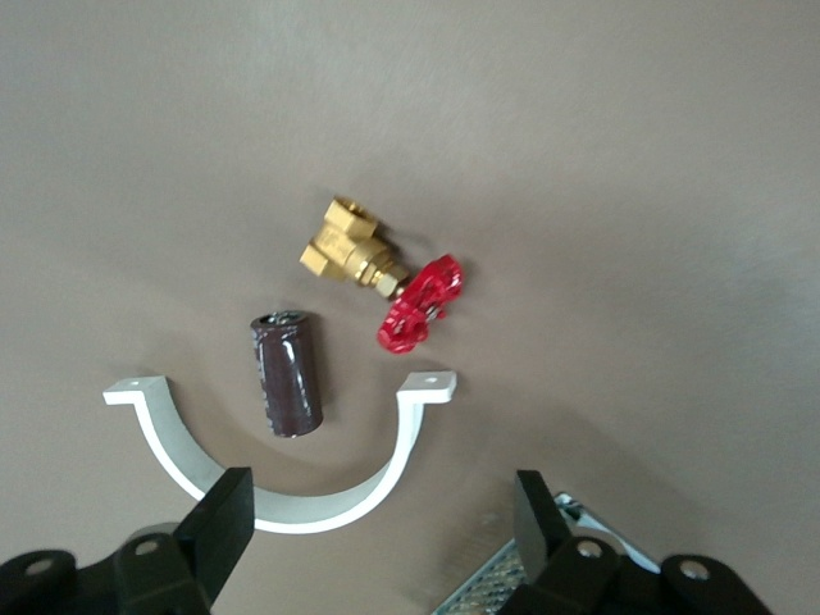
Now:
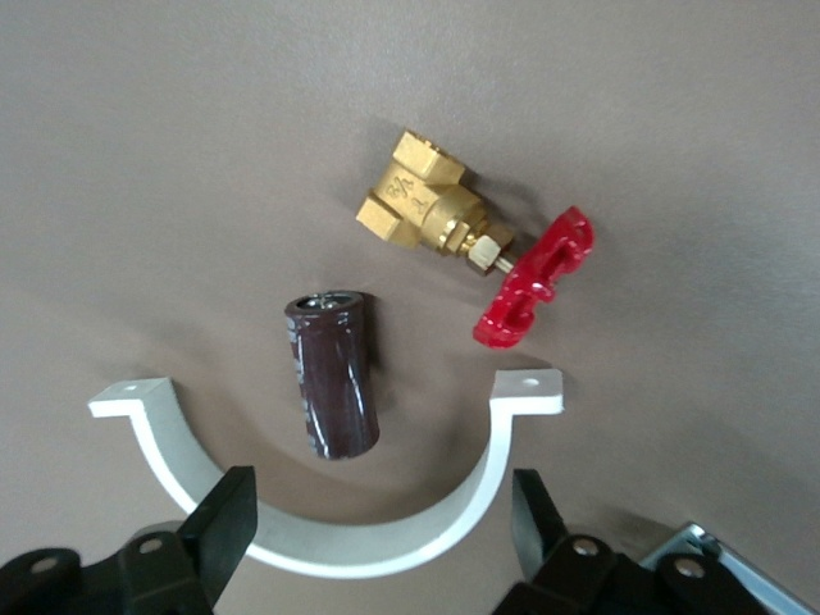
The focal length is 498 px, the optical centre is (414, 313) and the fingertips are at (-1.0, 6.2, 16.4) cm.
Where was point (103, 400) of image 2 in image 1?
[114, 391]
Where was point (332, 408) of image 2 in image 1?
[284, 398]
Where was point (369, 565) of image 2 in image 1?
[317, 523]
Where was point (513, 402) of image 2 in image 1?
[413, 393]
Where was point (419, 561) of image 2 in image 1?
[353, 519]
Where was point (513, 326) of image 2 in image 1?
[403, 337]
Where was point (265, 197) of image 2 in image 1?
[237, 242]
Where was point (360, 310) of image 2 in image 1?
[306, 325]
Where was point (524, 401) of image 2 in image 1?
[423, 393]
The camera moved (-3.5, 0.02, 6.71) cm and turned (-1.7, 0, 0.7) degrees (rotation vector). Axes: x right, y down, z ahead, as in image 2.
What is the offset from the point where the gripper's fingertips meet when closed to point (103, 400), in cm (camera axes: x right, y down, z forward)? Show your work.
In image 1: (114, 391)
Lens distortion: small
With the camera's turn undone = (114, 391) rotated by (1.7, 0, -0.7) degrees = (116, 380)
Parallax in y = 380 − 400 = -20 px
Pixels from centre = 380 − 313 = 67 px
Depth = (focal length × move down − pixels from centre × move ahead) ÷ parallax = (498 × 0.02 − 67 × 6.71) ÷ (-20) = (9.96 − 449.57) ÷ (-20) = -439.61 ÷ (-20) = 22.0 cm
Right of the camera ≈ -13.9 cm
Down from the camera ≈ 3.9 cm
Offset = (right, down, depth) − fingertips = (-13.9, 3.9, 22.0) − (-1.0, 6.2, 16.4) = (-12.9, -2.3, 5.6) cm
Between the fingers? no
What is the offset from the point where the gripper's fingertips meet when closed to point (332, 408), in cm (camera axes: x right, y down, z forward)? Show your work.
In image 1: (284, 398)
Lens distortion: small
With the camera's turn undone = (284, 398) rotated by (1.7, 0, -0.7) degrees = (286, 384)
Parallax in x = 286 − 332 = -46 px
Pixels from centre = 286 − 414 = -128 px
Depth = (focal length × move right − pixels from centre × move ahead) ÷ parallax = (498 × (-3.5) − (-128) × 6.71) ÷ (-46) = (-1743 − (-858.88)) ÷ (-46) = -884.12 ÷ (-46) = 19.2 cm
Right of the camera = (x − centre x) × depth ÷ focal length = (332 − 414) × 19.2 ÷ 498 = -3.2 cm
Down from the camera = (y − centre y) × depth ÷ focal length = (408 − 313) × 19.2 ÷ 498 = 3.7 cm
Offset = (right, down, depth) − fingertips = (-3.2, 3.7, 19.2) − (-1.0, 6.2, 16.4) = (-2.2, -2.5, 2.8) cm
Between the fingers? no
